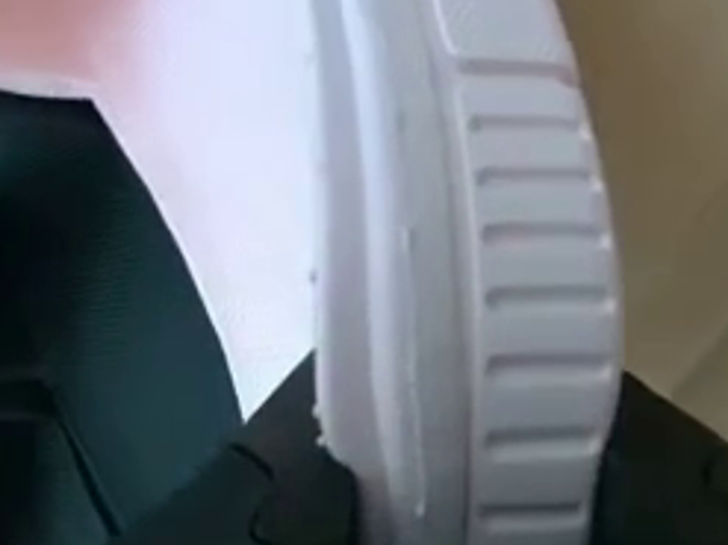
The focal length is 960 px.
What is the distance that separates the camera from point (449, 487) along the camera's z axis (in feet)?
0.248

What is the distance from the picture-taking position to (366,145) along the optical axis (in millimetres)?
75

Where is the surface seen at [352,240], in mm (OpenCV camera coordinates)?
(-1, -3, 75)

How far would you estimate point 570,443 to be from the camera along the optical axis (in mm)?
76

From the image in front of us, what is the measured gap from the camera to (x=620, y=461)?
74 mm

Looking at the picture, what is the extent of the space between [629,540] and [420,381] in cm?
1.8

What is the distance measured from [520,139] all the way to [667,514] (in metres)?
0.030

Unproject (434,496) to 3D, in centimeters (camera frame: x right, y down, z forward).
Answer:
(0.5, 1.7, 7.5)

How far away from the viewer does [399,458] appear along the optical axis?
7.5cm

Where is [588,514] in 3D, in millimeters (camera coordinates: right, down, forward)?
(18, 19, 77)

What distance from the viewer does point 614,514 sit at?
0.072m

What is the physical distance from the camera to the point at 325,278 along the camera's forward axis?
0.076 metres

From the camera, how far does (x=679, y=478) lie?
2.75 inches

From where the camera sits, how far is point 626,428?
0.078 m
